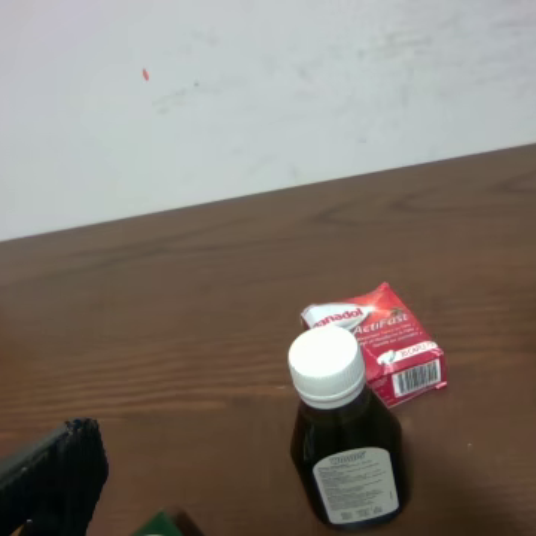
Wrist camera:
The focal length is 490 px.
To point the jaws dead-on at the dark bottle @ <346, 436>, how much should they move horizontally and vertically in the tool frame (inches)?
right by 0.4 in and down by 3.3 in
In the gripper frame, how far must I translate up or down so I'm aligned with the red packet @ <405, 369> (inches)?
down by 4.4 in
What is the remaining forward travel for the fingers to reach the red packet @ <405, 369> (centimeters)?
16.5 cm
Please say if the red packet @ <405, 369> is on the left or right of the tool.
right
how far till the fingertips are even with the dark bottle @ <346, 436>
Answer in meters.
0.083 m
